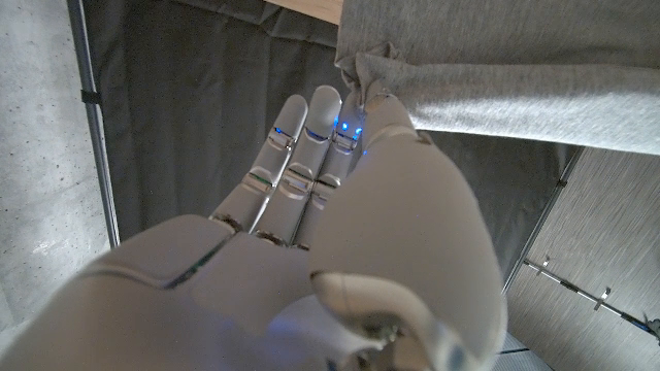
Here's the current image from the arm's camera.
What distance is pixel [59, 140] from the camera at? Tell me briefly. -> 563 mm from the camera.
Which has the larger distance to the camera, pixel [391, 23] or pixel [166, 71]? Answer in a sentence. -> Pixel [166, 71] is deeper.
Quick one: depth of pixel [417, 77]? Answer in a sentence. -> The depth is 122 mm.
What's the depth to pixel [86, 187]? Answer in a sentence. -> It's roughly 640 mm from the lens.
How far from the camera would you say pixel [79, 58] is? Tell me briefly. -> Depth: 509 mm.
